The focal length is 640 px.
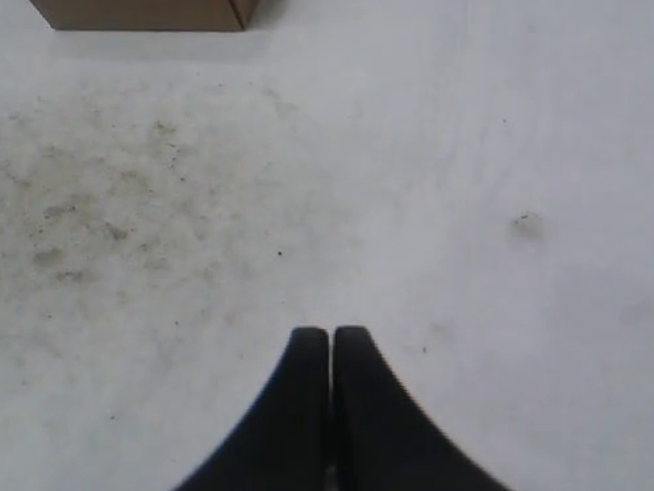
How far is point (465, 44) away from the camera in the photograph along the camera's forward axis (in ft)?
1.157

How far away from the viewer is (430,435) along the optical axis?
0.083m

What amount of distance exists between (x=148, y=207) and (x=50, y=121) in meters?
0.109

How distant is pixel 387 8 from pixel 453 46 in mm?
56

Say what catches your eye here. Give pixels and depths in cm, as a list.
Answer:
- box (133, 4): 40.4 cm

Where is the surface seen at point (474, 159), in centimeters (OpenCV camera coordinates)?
(7.1, -4.1, 30.9)

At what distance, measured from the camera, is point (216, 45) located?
40.0 cm

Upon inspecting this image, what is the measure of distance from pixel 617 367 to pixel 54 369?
0.237 metres

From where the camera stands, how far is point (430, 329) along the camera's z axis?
26.9cm

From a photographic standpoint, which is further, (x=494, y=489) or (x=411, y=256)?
(x=411, y=256)

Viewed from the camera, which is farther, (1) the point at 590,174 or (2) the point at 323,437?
(1) the point at 590,174

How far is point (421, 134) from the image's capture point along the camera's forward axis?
0.325 meters

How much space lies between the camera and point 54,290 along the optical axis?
323mm

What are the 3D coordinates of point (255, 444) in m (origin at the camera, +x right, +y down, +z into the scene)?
(-0.009, 0.024, 0.080)

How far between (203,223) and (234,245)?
0.024 meters

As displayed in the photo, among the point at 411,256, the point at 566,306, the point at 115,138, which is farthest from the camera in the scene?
the point at 115,138

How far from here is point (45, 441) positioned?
0.281 m

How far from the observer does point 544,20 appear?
13.73 inches
